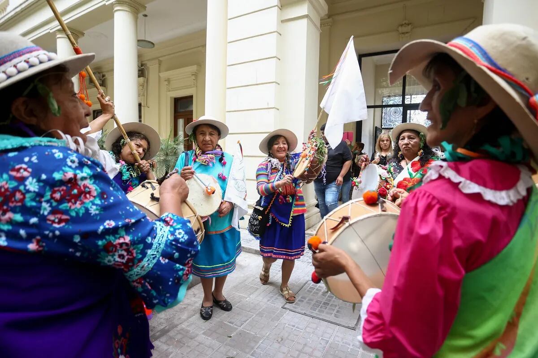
How far apart, point to point, are the white wide-brim hat @ x=139, y=129 and the drum @ x=359, y=242?
Options: 12.2 feet | 6.0 feet | 3.0 feet
6.0 feet
If you measured straight from the woman wearing wide-brim hat @ x=221, y=218 to pixel x=468, y=272 with a ruler, what would you get?
Options: 2.9 feet | 5.6 feet | 11.0 feet | 1.5 feet
5.6 feet
Judging from the image, how far is pixel x=227, y=225 from pixel x=167, y=276?
Options: 4.5 feet | 7.6 feet
4.5 feet
Is the white wide-brim hat @ x=139, y=129 at a shallower depth than the drum @ x=359, y=242?
Options: No | Yes
No
What's the camera's distance to the woman wearing wide-brim hat @ x=221, y=218?
Options: 4.1 feet | 8.0 feet
8.0 feet
Camera distance of pixel x=227, y=225?
Options: 8.1 feet | 3.9 feet | 16.8 feet
8.1 feet
Need to know the nearer one: pixel x=415, y=270 or pixel x=167, y=276.
Options: pixel x=415, y=270 | pixel x=167, y=276
pixel x=415, y=270
